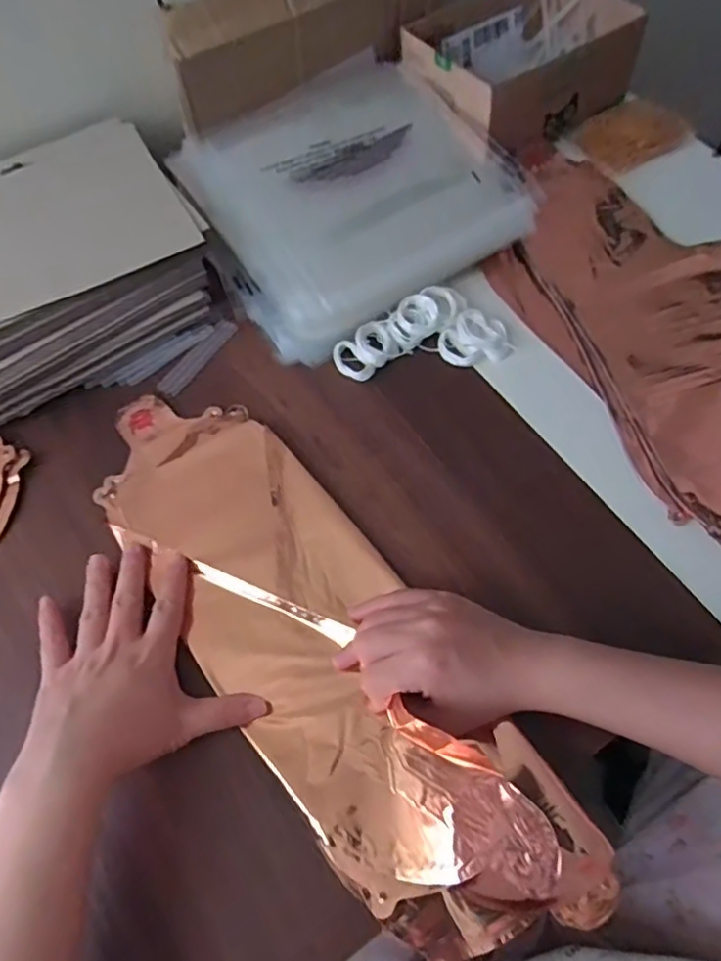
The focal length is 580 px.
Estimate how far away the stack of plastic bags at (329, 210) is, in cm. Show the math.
Endpoints: (250, 312), (500, 155)
Real span ≈ 25.3 cm
Span in pixels = sqrt((500 - 250)^2 + (312 - 155)^2) = 295 px
Distance from the camera = focal length * real span / span in pixels = 580 * 25.3 / 295 = 49.7 cm
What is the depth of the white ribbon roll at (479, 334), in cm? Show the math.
Endpoints: (437, 345), (512, 345)
Real span ≈ 6.0 cm
Span in pixels = 512 - 437 = 75 px
Distance from the camera = focal length * real span / span in pixels = 580 * 6.0 / 75 = 46.4 cm
